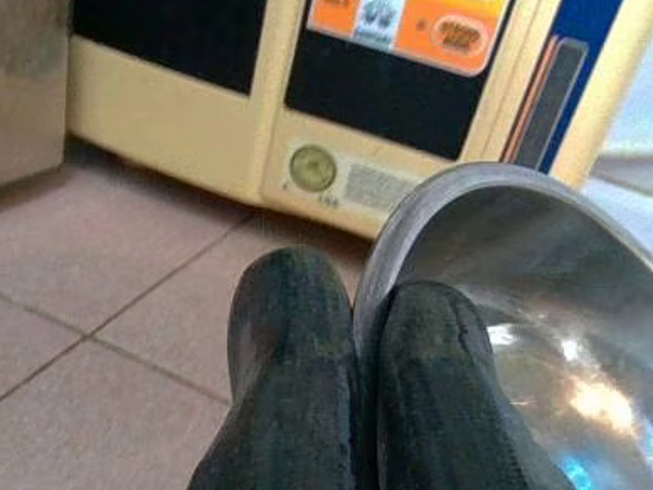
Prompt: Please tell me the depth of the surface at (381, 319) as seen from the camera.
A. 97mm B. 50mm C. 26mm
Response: A

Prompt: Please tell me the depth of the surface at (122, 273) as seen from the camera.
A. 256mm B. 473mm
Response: A

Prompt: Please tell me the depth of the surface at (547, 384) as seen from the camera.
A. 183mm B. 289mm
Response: A

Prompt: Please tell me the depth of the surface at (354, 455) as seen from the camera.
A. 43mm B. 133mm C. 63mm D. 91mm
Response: C

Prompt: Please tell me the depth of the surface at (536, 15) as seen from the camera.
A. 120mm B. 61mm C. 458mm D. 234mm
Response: D

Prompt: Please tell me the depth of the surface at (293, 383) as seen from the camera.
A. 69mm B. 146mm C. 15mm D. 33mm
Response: A

